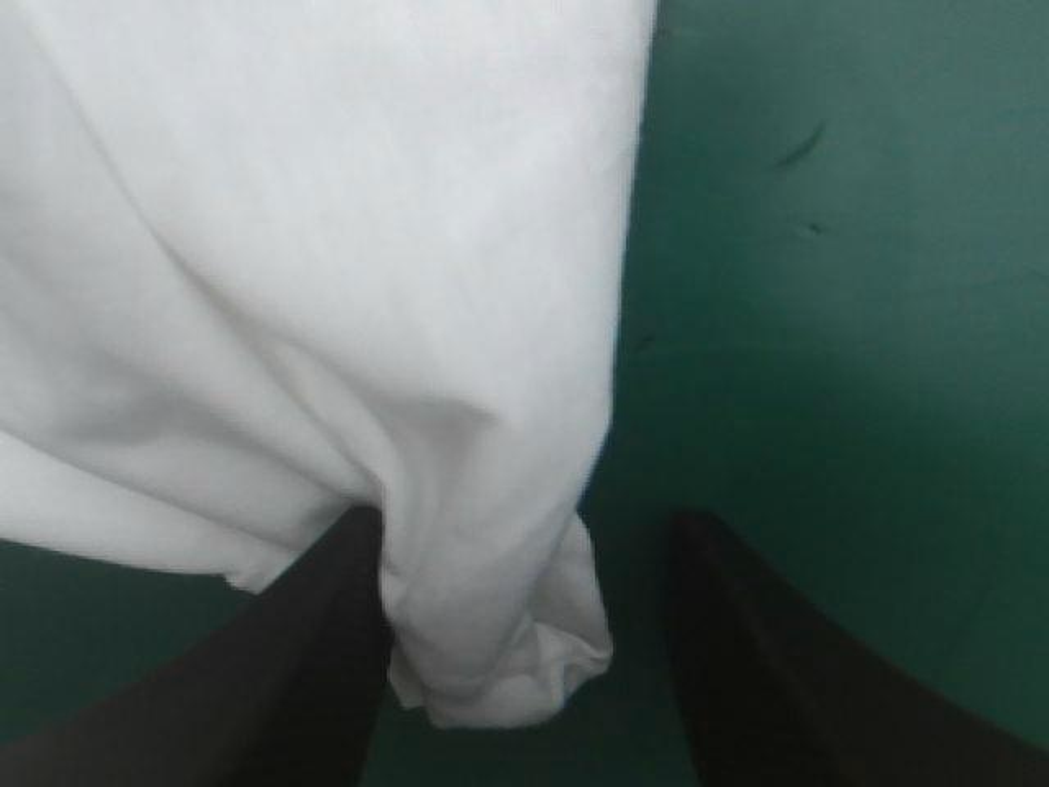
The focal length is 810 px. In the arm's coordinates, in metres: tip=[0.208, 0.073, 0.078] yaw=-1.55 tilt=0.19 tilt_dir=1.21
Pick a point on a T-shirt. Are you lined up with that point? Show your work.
T-shirt: pixel (330, 246)
Spot straight below the gripper: (531, 568)
Gap right in the picture ≈ -0.023 m
Gap up in the picture ≈ 0.050 m
Picture right, in the arm's axes = (cos(yaw), sin(yaw)) = (cos(-1.55), sin(-1.55)) = (0.021, -1.000)
Picture up, in the arm's axes = (-sin(yaw), cos(yaw)) = (1.000, 0.021)
Move = gap right * picture right + gap up * picture up = -0.023 * (0.021, -1.000) + 0.050 * (1.000, 0.021) = (0.050, 0.024) m
New position = tip + move = (0.208, 0.073) + (0.050, 0.024) = (0.258, 0.097) m
Length of the move = sqrt(0.050^2 + 0.024^2) = 0.055 m
Lined up (within 0.02 m)? 0.055 >= 0.02, so no
